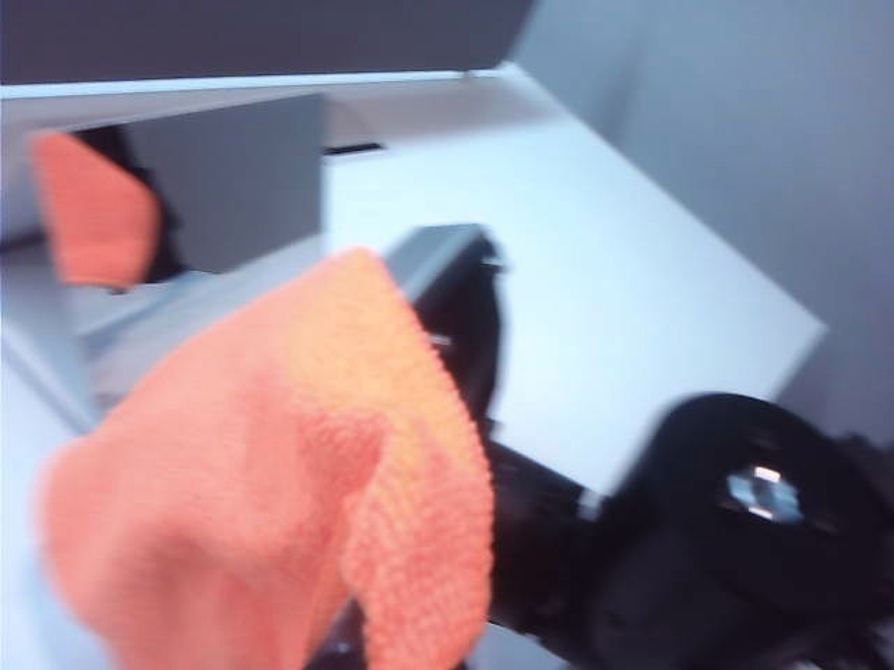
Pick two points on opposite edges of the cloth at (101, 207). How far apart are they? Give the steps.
Physical span ≈ 5.9 cm
Edge pixels: (45, 217), (155, 199)
Apparent span = √((155 - 45)² + (217 - 199)²) = 111 px
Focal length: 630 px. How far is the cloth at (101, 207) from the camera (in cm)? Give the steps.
Distance = focal length × physical span / apparent span = 630 × 5.9 / 111 = 33.5 cm
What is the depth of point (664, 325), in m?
0.85
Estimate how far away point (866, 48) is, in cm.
101.5
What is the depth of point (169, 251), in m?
0.39
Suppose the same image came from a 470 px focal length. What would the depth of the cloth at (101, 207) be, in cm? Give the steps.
Distance = focal length × physical span / apparent span = 470 × 5.9 / 111 = 25.0 cm
